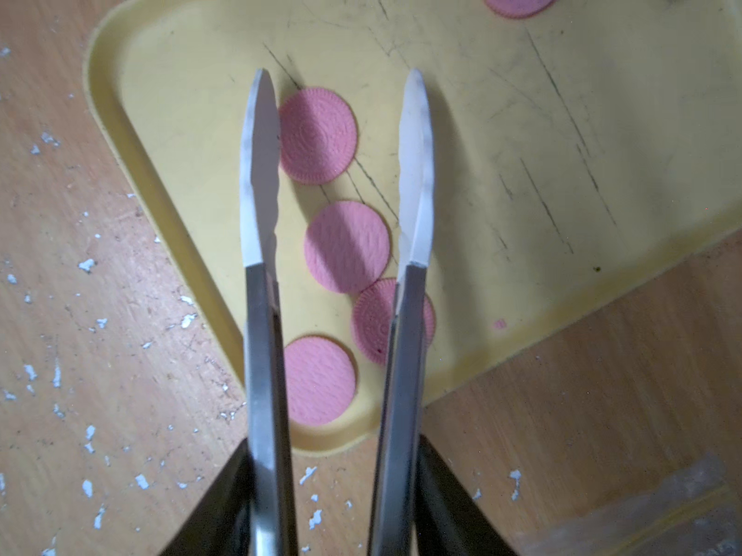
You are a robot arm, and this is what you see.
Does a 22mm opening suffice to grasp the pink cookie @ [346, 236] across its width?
No
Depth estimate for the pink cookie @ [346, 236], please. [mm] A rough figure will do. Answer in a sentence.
Its depth is about 158mm.
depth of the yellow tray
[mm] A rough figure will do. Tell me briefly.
157mm, roughly.
